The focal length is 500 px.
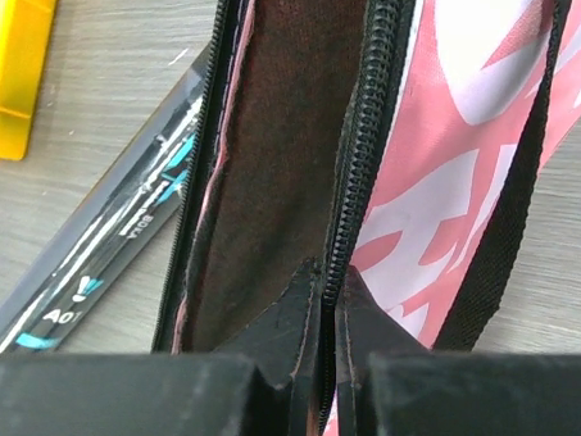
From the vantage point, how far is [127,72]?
52.7 cm

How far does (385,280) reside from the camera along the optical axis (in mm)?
165

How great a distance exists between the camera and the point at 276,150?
146 mm

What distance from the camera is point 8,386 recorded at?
3.5 centimetres

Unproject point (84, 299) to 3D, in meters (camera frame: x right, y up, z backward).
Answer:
(-0.182, -0.072, -0.464)

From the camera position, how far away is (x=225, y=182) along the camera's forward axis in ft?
0.49

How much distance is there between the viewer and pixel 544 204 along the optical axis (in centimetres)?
31.2

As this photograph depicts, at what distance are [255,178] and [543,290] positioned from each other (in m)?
0.24

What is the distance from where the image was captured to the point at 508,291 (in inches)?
12.50

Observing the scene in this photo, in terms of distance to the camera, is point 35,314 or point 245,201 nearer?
point 245,201

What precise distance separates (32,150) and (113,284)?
0.675 ft

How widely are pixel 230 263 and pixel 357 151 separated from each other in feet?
0.23

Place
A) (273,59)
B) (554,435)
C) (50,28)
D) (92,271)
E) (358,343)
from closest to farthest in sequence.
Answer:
(554,435)
(358,343)
(273,59)
(92,271)
(50,28)

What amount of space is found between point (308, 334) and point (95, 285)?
0.41 meters

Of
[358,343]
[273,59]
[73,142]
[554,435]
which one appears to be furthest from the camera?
[73,142]

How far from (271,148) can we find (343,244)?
47 millimetres

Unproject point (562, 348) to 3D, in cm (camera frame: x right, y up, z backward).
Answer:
(16.9, -8.1, -29.7)

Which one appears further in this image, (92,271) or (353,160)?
(92,271)

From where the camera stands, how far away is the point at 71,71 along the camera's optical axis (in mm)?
574

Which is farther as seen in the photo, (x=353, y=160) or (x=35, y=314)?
(x=35, y=314)

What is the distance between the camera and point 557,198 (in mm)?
308

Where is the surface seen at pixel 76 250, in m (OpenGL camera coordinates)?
(-0.183, -0.028, -0.450)

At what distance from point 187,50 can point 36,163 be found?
0.23 m
